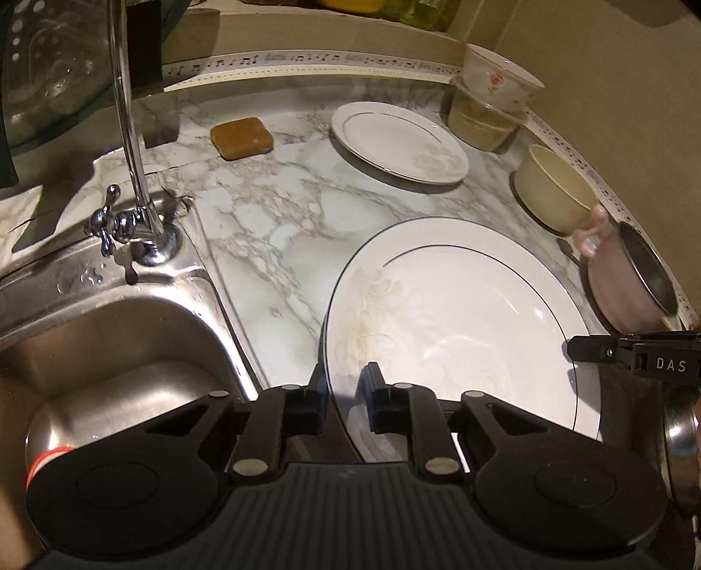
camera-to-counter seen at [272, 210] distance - 24 centimeters
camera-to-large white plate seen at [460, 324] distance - 20 centimeters
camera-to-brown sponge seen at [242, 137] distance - 26 centimeters
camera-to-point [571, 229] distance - 30 centimeters
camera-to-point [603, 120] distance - 28 centimeters
